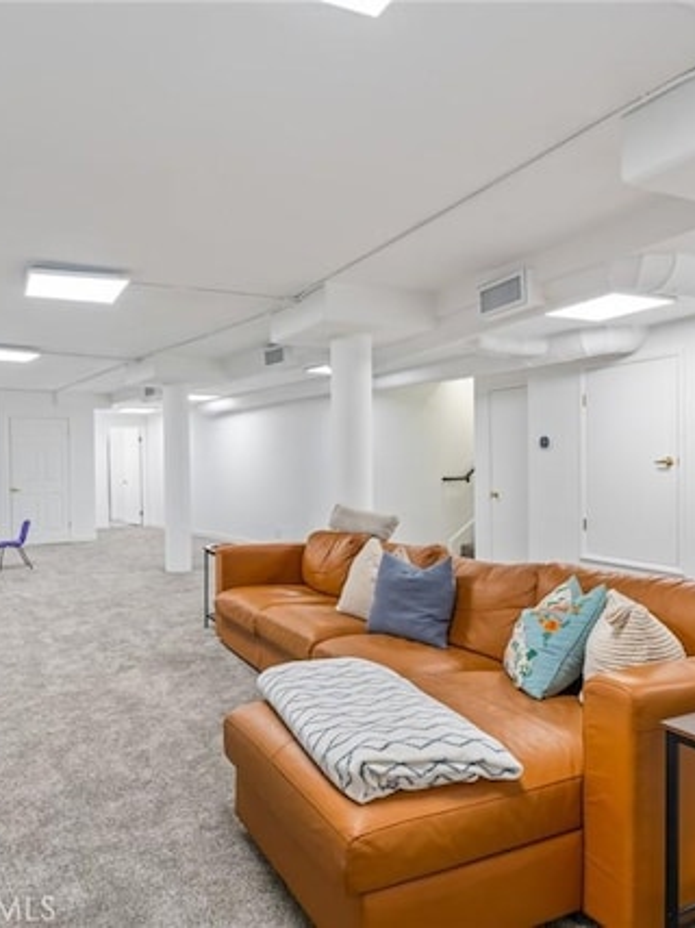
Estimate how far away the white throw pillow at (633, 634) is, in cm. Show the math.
Edges: (583, 654), (685, 654)
Physical span ≈ 32.4 cm
Span in pixels = 685 − 583 = 102 px
Focal length ≈ 660 px
Distance from the camera = focal length × physical span / span in pixels = 660 × 32.4 / 102 = 209.6 cm
